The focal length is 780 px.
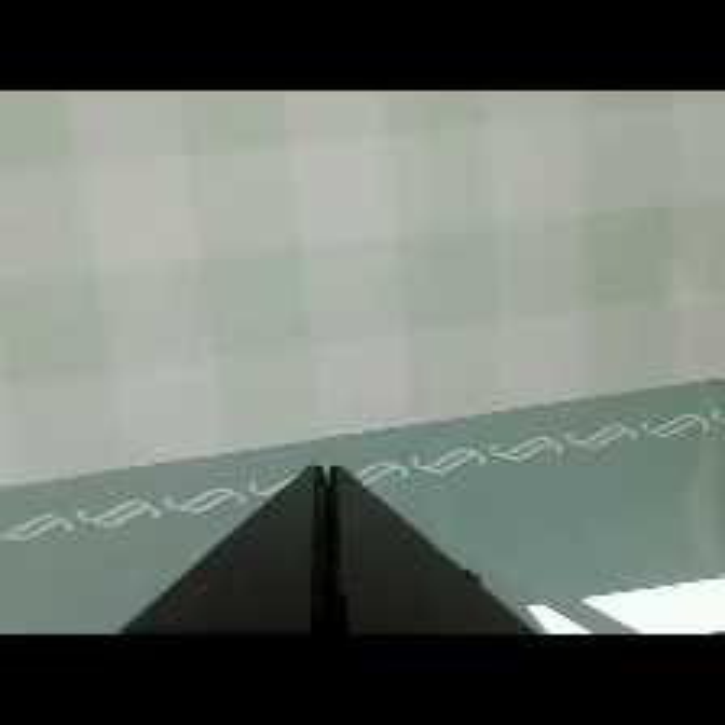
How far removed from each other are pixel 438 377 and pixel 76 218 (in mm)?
156

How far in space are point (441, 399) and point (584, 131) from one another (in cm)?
12.3

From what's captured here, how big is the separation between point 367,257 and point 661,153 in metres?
0.13

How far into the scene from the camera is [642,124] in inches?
12.42

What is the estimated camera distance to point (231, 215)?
0.30 meters

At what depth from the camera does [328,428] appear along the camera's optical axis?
12.69 inches

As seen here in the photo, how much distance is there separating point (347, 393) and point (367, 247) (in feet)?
0.20

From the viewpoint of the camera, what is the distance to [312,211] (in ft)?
0.99

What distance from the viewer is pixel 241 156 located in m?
0.29

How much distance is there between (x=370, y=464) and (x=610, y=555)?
12.2cm

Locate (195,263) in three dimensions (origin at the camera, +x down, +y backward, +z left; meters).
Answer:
(-0.043, -0.301, 0.055)

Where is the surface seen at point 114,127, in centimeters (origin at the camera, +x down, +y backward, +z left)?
(-9.1, -28.6, 8.2)

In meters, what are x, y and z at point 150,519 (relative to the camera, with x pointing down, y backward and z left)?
(0.059, -0.319, 0.077)

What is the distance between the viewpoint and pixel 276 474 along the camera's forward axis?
0.32 metres

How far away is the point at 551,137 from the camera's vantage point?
311mm

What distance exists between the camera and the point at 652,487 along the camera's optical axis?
0.35 meters

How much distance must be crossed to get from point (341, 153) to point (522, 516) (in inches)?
6.84

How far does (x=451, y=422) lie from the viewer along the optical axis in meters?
0.33
